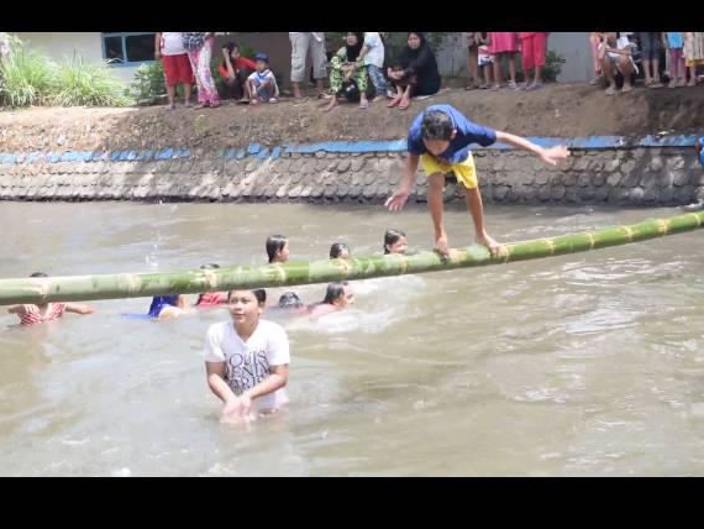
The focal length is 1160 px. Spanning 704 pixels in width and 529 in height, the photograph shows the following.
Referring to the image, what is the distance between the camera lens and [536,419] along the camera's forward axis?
7.50 meters

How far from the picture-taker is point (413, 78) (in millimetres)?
16731

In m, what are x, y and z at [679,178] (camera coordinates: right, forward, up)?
(3.98, 14.08, 1.04)

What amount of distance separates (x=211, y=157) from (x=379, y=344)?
9.41 metres

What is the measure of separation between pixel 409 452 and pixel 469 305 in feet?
13.0

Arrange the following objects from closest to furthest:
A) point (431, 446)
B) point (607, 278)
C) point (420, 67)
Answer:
point (431, 446) < point (607, 278) < point (420, 67)

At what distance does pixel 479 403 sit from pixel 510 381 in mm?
539

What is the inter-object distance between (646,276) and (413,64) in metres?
6.51

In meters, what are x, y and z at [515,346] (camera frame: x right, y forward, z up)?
(1.31, 9.32, -0.66)

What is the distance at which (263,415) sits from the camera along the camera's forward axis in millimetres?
7565

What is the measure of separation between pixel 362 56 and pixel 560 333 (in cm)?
836

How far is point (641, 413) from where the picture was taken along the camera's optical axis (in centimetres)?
749

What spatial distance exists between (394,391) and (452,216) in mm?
7054

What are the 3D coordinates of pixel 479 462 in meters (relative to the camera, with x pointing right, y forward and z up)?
(0.74, 6.78, -1.15)

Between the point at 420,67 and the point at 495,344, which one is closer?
the point at 495,344

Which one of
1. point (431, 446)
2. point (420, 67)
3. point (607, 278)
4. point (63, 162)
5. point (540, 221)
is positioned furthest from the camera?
point (63, 162)

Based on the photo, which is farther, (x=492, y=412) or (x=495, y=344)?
(x=495, y=344)

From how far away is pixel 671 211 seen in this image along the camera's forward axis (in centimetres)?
1369

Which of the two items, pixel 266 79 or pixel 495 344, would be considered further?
pixel 266 79

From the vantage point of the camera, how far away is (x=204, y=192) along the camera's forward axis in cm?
1842

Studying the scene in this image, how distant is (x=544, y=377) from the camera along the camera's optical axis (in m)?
8.44

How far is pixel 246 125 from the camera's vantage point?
1834 cm

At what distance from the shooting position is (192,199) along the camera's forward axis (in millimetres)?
18499
